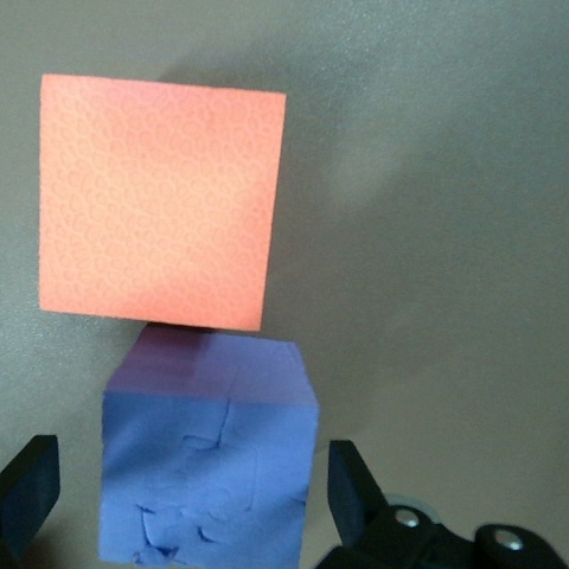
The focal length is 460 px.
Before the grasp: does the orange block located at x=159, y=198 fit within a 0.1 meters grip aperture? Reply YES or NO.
YES
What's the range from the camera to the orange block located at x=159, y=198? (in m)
0.12 meters
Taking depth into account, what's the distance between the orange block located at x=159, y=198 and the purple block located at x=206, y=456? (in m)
0.07 meters
